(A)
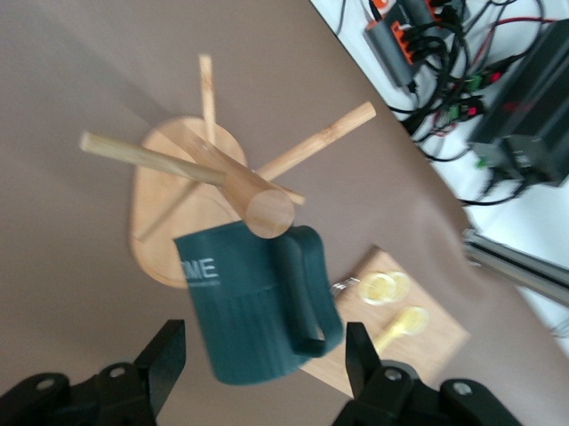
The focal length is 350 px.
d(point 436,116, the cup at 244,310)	0.467m
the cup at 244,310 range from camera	0.197m
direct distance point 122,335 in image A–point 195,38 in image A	0.383m
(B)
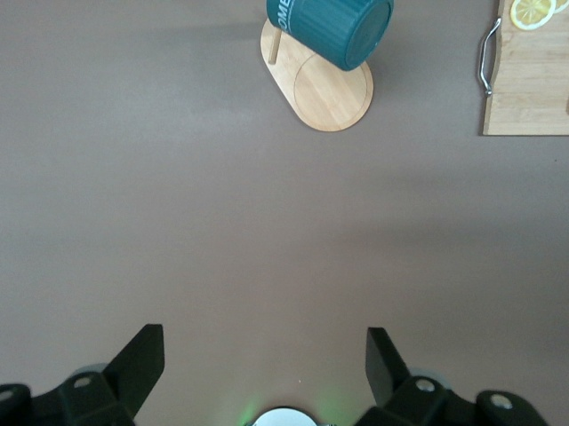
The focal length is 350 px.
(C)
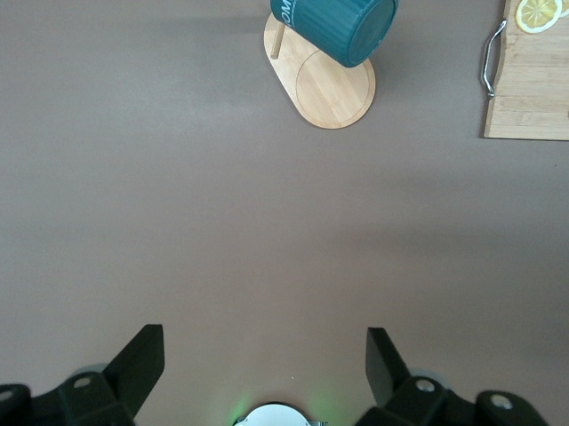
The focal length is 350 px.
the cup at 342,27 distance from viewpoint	0.297m
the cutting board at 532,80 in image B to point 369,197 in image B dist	0.310m
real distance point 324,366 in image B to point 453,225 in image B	0.370m
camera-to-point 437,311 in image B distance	0.649m
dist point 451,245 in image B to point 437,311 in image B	0.133m
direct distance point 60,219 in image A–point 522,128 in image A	0.628m
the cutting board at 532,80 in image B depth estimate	0.537m
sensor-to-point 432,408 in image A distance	0.102m
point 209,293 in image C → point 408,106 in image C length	0.493m
